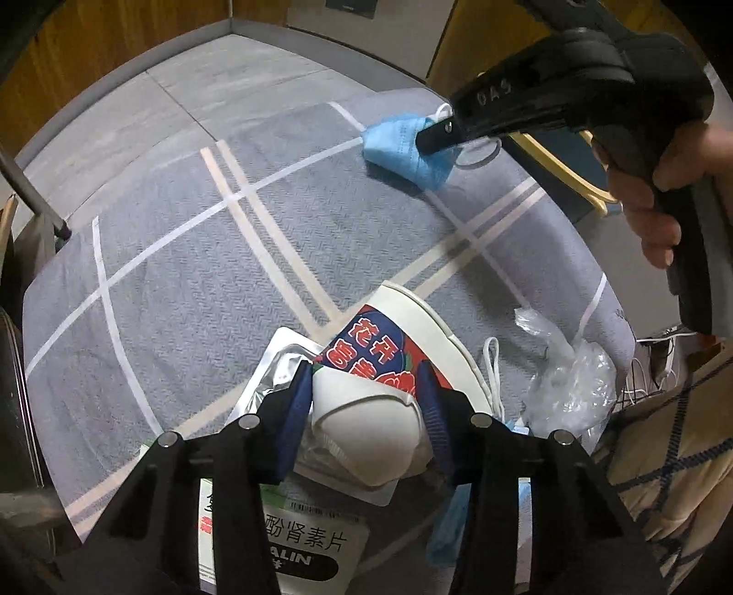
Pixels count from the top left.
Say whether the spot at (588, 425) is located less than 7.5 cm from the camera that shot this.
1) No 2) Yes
1) No
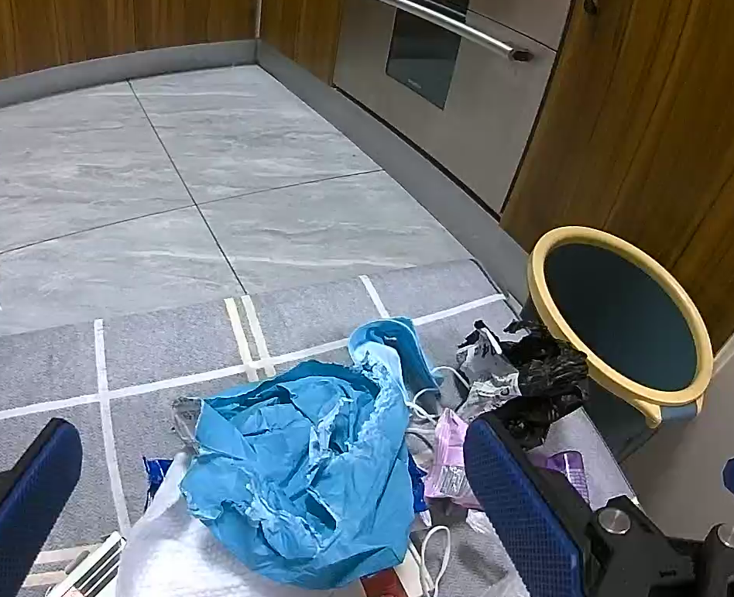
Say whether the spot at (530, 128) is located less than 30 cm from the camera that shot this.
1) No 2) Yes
1) No
